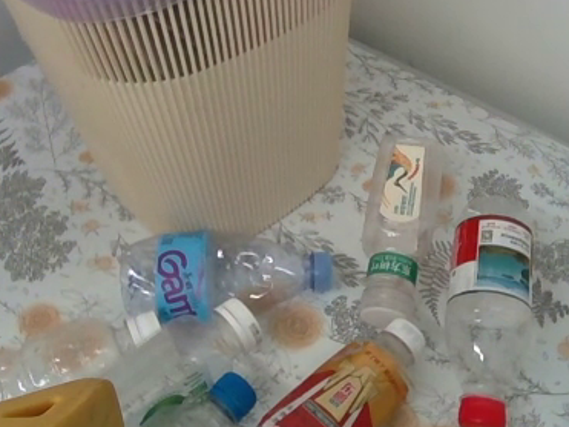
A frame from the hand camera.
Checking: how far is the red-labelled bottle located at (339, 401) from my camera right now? 38 cm
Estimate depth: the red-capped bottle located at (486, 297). 42 cm
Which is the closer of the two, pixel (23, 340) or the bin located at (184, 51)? the bin located at (184, 51)
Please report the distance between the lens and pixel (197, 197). 48 cm
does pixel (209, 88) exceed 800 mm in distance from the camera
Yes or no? no
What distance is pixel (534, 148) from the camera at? 59 cm
